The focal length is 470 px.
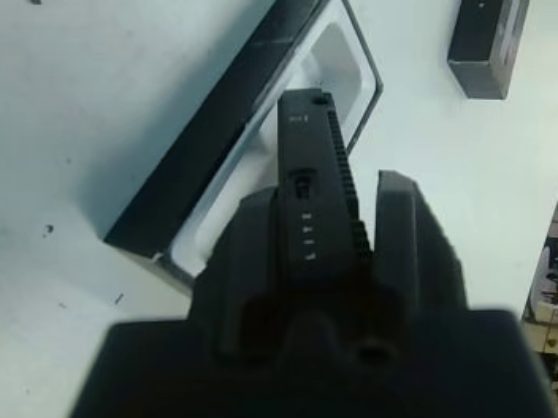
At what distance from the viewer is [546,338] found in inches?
103.18

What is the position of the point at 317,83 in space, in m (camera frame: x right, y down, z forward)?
(0.015, -0.048, 0.178)

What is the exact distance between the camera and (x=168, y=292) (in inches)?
5.82

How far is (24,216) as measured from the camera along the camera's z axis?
112 mm

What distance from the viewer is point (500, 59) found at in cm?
28.3

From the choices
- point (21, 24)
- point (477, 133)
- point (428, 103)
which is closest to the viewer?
point (21, 24)

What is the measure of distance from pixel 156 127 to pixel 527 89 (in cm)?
43.8

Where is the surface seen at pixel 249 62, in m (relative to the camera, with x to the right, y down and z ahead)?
(-0.009, -0.045, 0.144)

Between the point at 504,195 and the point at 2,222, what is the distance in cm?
45.1

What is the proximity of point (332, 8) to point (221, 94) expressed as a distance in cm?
4.6

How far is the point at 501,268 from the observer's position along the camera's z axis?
496mm

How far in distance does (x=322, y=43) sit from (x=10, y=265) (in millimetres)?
116

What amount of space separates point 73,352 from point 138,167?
51 mm

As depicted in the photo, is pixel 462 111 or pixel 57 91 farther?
pixel 462 111

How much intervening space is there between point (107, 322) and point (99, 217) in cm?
3.0

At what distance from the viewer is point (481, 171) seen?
38.1 cm

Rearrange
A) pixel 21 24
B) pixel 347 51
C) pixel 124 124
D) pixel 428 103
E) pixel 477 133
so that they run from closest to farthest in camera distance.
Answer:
1. pixel 21 24
2. pixel 124 124
3. pixel 347 51
4. pixel 428 103
5. pixel 477 133

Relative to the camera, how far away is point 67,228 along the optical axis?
12.0cm

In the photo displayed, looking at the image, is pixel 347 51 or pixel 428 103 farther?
pixel 428 103

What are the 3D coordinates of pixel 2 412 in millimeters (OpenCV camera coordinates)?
(-65, 48, 117)

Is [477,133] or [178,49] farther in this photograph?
[477,133]

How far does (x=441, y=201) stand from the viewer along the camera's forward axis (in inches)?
12.61

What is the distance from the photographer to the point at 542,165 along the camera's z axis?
58.1 centimetres
